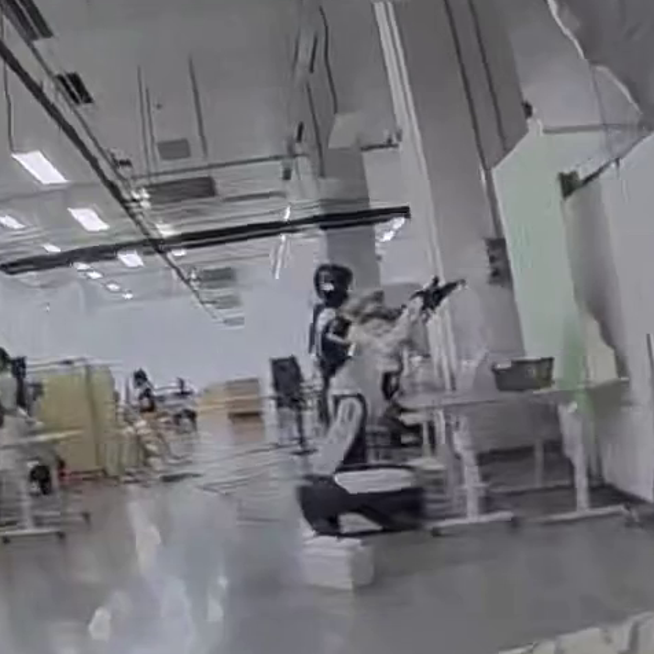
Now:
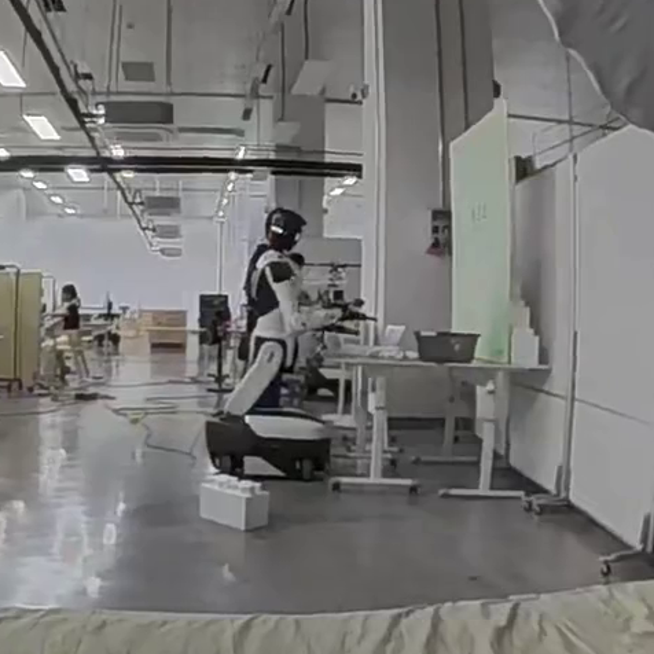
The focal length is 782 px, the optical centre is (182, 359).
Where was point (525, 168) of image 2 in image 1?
[570, 183]
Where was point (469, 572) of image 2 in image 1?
[581, 597]
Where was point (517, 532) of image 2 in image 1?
[622, 549]
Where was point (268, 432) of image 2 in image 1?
[359, 487]
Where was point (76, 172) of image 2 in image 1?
[128, 257]
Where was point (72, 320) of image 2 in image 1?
[147, 404]
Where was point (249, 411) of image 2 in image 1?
[337, 469]
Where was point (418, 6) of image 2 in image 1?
[436, 40]
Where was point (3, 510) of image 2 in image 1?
[105, 602]
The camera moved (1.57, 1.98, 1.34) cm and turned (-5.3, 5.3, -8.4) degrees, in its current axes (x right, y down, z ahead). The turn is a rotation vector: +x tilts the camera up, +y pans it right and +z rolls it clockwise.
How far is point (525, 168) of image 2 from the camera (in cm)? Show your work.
In image 1: (570, 183)
Lens distortion: too large to triangulate
Depth by eye ≈ 426.7 cm
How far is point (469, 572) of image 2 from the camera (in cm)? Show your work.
In image 1: (581, 597)
Lens distortion: too large to triangulate
Depth by eye ≈ 272.8 cm
